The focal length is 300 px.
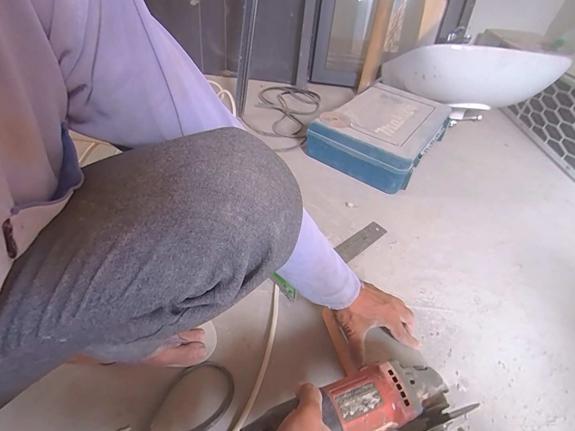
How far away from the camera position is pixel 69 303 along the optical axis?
0.210 m

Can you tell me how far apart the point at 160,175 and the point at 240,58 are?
889mm

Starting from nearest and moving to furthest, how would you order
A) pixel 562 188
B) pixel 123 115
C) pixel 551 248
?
pixel 123 115 → pixel 551 248 → pixel 562 188

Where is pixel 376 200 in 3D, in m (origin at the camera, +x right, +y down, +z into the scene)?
(0.237, -0.041, 0.792)

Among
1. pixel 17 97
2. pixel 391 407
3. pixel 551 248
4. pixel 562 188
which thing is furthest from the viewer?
pixel 562 188

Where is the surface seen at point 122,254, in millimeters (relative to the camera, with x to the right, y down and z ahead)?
(-108, 26, 194)

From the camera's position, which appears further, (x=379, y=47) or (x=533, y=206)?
(x=379, y=47)

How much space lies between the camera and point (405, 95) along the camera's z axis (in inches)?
39.52

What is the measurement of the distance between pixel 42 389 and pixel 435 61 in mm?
1141

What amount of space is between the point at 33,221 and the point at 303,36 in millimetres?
1149

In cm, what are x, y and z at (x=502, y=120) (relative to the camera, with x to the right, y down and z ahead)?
(88.6, -39.3, 122.5)

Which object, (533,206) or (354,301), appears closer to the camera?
(354,301)

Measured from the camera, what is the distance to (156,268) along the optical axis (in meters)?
0.192

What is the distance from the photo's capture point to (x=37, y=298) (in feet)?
0.704

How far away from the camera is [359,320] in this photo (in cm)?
42.1

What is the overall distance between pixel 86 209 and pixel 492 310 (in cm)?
68.4

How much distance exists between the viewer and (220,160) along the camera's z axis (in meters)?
0.184

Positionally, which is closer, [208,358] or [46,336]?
[46,336]

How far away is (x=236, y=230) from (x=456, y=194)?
820 millimetres

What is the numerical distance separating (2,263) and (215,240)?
0.126m

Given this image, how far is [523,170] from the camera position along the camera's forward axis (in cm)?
96.5

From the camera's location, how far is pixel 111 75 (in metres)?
0.197

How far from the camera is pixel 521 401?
46.2 cm
